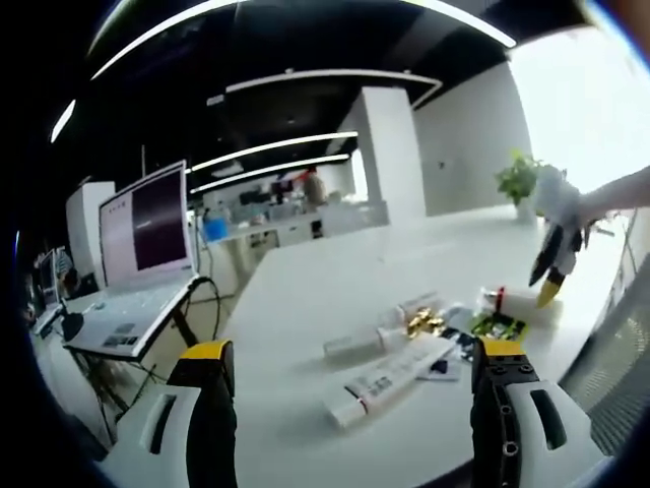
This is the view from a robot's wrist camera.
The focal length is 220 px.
Input: So how far away from us is the white bottle at pixel (517, 303) in this picture?
Output: 25.6 centimetres.
Input: Where along the depth axis is the stand at pixel (183, 327), counting from the camera?
Output: 44.0 centimetres.
Input: Compared with the point at (254, 110), is the point at (375, 257) closer to the camera? Yes or no?
Output: Yes.
Input: I'd like the distance from the camera to the potted plant at pixel (518, 177).
Output: 78.3 centimetres.
Input: Could you tell me how far apart the white bottle at pixel (517, 303) and the stand at pixel (183, 327) really are?
Output: 75.6 centimetres.
Input: Give me the depth of the white tube at pixel (391, 378).
Output: 20.6 centimetres.
Input: The point at (449, 330) is how far from the white tube at pixel (391, 378)?
Output: 13.7 centimetres.
